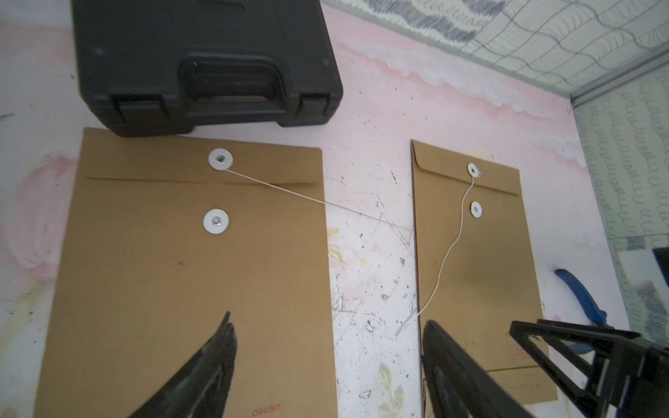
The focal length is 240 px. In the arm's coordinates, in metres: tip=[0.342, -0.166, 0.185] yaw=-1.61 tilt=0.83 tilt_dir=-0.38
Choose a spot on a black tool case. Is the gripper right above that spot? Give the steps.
Black tool case: pixel (179, 64)
Spot straight below the gripper: (274, 303)
Error right in the picture ≈ -0.103 m
Error up in the picture ≈ 0.190 m
Picture right, in the arm's axes = (cos(yaw), sin(yaw)) = (cos(-1.61), sin(-1.61)) = (-0.039, -0.999)
Picture up, in the arm's axes = (-sin(yaw), cos(yaw)) = (0.999, -0.039)
Move = error right × picture right + error up × picture up = -0.103 × (-0.039, -0.999) + 0.190 × (0.999, -0.039) = (0.194, 0.095) m
Target = tip + move = (0.342, -0.166) + (0.194, 0.095) = (0.536, -0.071) m
Distance to move = √(0.194² + 0.095²) = 0.216 m
Lined up (within 0.02 m)? 0.216 ≥ 0.02, so no
